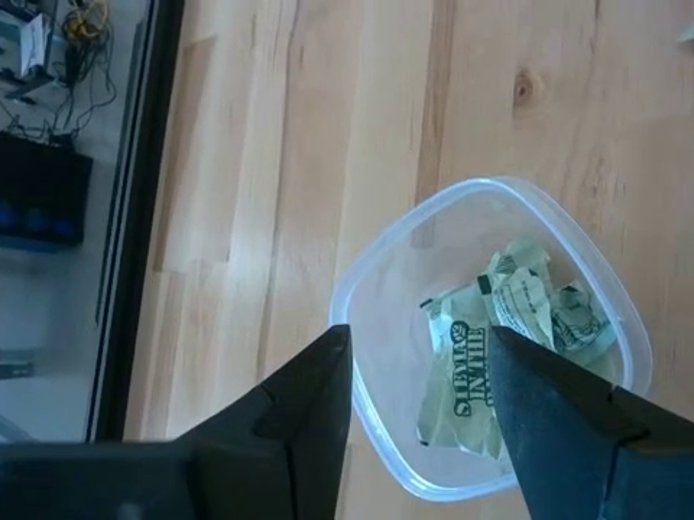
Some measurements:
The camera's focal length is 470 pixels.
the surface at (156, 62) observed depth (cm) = 36.4
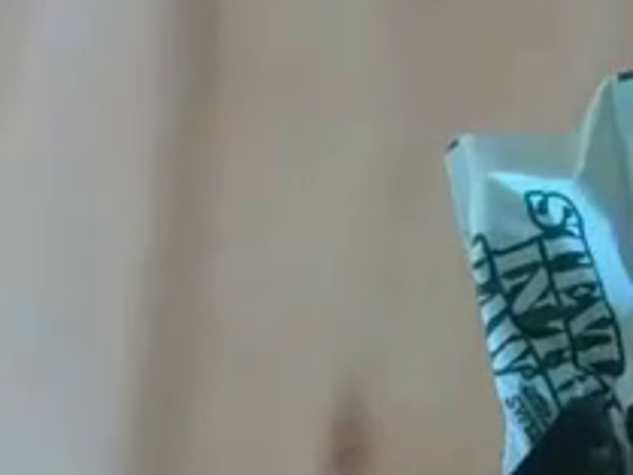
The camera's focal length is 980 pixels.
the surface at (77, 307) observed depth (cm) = 21.6
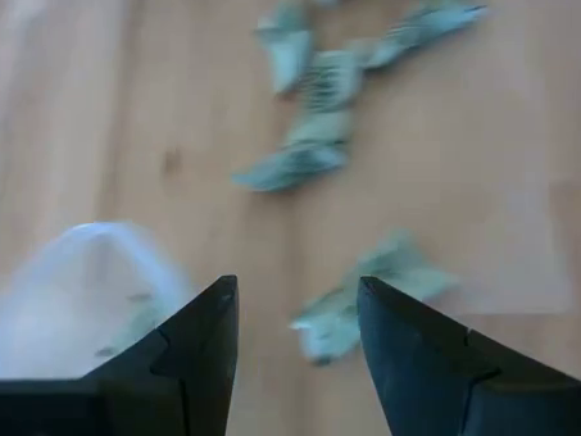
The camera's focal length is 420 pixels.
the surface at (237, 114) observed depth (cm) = 22.0
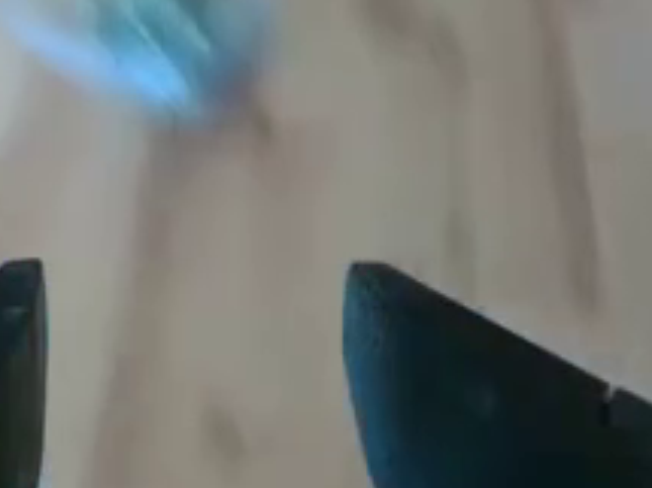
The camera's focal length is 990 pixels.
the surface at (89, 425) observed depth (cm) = 36.2
